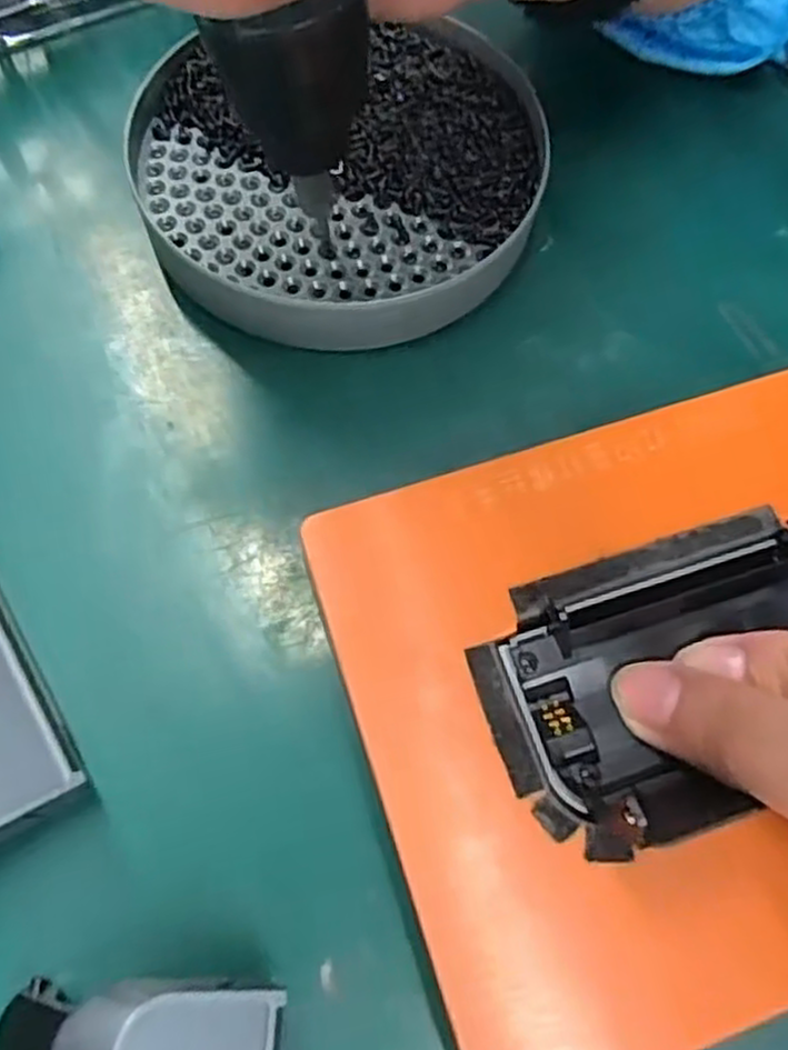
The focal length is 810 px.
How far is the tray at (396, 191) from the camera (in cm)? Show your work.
Edge pixels: (127, 172), (549, 172)
True size ~ 11.9 cm
Apparent size = 549 - 127 = 422 px
Depth = focal length * true size / apparent size = 810 * 11.9 / 422 = 22.8 cm
